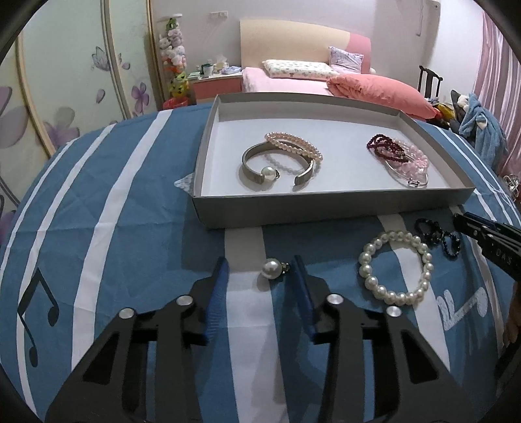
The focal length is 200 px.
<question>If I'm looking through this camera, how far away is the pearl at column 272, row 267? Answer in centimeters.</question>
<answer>It's 12.0 cm away.</answer>
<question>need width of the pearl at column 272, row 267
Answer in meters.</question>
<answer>I'd put it at 0.012 m.</answer>
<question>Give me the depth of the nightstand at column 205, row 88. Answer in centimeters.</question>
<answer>Somewhere near 155.0 cm.</answer>
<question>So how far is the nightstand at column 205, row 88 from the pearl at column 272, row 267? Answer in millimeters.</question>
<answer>approx 1910 mm</answer>
